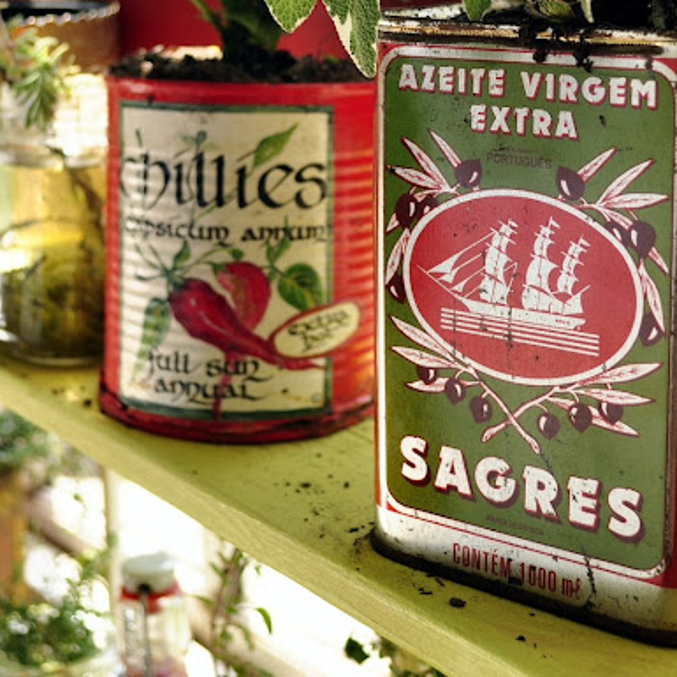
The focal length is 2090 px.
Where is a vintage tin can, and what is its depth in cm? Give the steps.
Position in the image: (596, 320)
Endpoints: (512, 4), (644, 637)
Size in the image = √((644 − 512)² + (637 − 4)²) = 647 px
True size ≈ 21.7 cm
Depth = focal length × true size / size in the image = 2090 × 21.7 / 647 = 70.1 cm
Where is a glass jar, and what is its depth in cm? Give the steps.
Position in the image: (48, 229)
Endpoints: (44, 363), (76, 74)
Size in the image = √((76 − 44)² + (363 − 74)²) = 291 px
True size ≈ 13.7 cm
Depth = focal length × true size / size in the image = 2090 × 13.7 / 291 = 98.4 cm
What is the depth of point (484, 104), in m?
0.71
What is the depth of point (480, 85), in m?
0.71
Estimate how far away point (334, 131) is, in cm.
85.7
